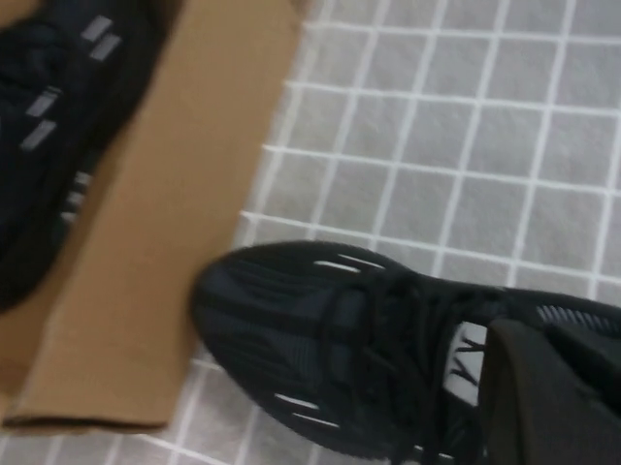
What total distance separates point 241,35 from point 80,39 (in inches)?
4.65

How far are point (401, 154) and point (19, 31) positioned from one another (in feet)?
0.83

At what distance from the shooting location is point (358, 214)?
34.6 centimetres

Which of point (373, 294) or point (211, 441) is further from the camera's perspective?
point (211, 441)

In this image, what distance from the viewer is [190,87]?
29.9 centimetres

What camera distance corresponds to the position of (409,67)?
1.199 ft

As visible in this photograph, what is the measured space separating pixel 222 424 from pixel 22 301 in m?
0.17

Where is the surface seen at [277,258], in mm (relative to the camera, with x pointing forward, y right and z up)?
(306, -16, -9)

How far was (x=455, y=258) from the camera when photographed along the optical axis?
1.051 feet

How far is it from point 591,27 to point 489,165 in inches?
3.94

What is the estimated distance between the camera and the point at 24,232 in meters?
0.37

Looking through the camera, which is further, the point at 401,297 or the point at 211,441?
the point at 211,441

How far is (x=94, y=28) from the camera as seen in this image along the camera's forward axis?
38.8 centimetres

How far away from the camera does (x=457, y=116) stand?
0.35 meters

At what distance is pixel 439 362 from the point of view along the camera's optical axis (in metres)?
0.25

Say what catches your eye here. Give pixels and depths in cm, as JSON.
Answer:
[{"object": "box wall", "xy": [184, 194], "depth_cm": 31.4}, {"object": "shoe", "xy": [310, 338], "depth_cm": 28.0}]

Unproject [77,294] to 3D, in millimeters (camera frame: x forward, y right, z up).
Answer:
(250, -97, -23)

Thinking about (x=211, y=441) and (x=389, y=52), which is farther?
(x=389, y=52)
